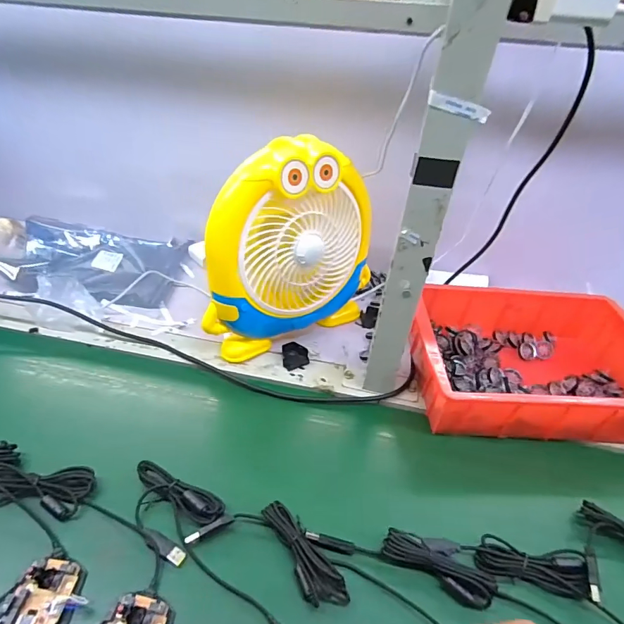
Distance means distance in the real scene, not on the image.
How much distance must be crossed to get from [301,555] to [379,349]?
0.234 meters

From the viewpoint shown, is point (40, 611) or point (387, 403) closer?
point (40, 611)

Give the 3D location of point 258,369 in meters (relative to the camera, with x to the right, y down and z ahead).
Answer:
(-0.074, 0.078, 0.564)

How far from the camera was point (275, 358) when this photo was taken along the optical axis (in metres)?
0.583

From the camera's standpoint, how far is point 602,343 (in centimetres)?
60.4

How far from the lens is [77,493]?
400 mm

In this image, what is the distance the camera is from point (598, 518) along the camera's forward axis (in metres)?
0.428

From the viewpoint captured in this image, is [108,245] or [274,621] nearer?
[274,621]

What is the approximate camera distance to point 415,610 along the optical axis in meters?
0.367

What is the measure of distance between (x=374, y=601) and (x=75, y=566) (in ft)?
0.867

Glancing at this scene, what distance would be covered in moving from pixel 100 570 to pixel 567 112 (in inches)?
25.47

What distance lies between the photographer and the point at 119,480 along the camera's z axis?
437 millimetres

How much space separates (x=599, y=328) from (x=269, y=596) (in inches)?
21.73

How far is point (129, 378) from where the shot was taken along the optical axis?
537 mm

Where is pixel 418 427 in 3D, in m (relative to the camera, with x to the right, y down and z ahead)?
(0.135, 0.148, 0.541)

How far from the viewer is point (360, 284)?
653 millimetres

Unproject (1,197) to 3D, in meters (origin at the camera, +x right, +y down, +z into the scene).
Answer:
(-0.639, -0.234, 0.827)

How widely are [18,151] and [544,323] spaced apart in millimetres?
1013

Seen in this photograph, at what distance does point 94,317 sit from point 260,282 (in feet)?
0.887

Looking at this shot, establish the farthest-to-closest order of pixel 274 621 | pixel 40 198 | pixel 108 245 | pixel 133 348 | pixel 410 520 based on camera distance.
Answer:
1. pixel 40 198
2. pixel 108 245
3. pixel 133 348
4. pixel 410 520
5. pixel 274 621

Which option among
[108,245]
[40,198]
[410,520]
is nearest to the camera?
[410,520]

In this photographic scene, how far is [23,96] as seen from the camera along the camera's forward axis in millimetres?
779

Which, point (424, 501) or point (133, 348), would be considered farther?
point (133, 348)
